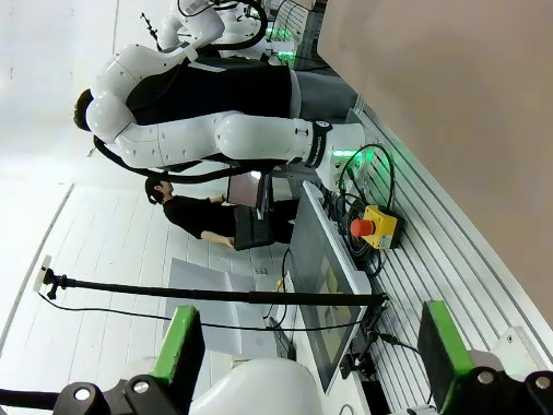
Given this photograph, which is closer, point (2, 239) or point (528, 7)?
point (528, 7)

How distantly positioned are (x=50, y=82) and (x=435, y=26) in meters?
4.846

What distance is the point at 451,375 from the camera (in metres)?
0.094

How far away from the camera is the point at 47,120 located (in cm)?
434.9

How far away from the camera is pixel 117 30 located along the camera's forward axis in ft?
13.531

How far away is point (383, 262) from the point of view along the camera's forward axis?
0.881m

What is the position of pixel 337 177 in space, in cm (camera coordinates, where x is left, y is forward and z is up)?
(-15.9, 103.2, 7.9)

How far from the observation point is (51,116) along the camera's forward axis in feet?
14.226

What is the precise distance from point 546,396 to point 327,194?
1127 millimetres

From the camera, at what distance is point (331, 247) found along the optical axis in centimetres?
104.7

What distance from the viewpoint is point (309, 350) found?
1161 millimetres

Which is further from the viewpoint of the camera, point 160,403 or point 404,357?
point 404,357

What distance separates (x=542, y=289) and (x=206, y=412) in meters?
0.343

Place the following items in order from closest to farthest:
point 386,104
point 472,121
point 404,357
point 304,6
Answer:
point 472,121 < point 386,104 < point 404,357 < point 304,6

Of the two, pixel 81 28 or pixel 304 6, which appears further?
pixel 81 28

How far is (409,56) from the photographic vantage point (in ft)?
1.869

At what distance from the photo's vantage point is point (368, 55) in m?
0.716

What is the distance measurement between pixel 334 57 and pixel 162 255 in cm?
261.0

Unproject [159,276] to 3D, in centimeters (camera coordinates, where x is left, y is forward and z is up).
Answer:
(92.2, 298.0, -54.2)

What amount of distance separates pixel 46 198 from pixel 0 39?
87.04 inches

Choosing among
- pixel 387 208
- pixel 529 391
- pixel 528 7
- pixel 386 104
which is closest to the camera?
pixel 529 391

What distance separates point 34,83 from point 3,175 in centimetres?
125.7

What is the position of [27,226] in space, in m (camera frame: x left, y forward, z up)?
(2.194, 3.011, -0.172)
